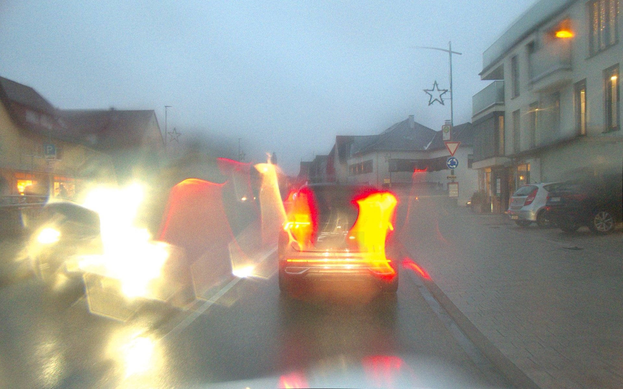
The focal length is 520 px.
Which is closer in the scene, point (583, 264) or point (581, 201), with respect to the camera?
point (583, 264)

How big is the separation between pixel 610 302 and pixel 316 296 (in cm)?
387

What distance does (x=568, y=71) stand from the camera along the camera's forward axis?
78.3 feet

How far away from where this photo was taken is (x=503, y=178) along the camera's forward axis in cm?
3307

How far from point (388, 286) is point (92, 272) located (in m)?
4.42

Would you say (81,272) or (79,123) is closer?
(81,272)

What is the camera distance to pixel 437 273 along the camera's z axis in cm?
955

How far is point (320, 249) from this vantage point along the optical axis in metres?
7.19

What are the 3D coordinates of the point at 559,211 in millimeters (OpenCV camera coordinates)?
(6654, 530, 14359)

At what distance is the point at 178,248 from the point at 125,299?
4.95 ft

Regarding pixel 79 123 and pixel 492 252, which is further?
pixel 79 123

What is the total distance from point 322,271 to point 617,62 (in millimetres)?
18527

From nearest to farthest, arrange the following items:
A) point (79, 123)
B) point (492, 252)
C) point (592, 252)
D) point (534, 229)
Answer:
point (592, 252)
point (492, 252)
point (534, 229)
point (79, 123)

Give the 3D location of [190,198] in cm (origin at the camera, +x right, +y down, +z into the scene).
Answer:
(-262, 15, 1088)

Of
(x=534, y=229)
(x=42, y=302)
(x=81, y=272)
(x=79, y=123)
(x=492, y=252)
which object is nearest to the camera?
(x=42, y=302)

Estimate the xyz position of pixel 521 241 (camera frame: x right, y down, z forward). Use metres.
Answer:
(5.44, 1.26, 13.90)

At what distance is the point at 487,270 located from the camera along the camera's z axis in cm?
975

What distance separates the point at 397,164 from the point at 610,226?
6004cm

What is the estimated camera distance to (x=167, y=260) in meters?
8.34

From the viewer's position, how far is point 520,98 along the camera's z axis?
98.9 feet

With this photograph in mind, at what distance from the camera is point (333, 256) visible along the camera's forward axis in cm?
719

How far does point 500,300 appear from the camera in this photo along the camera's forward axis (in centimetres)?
715

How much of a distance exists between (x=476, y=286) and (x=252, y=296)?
11.5 ft
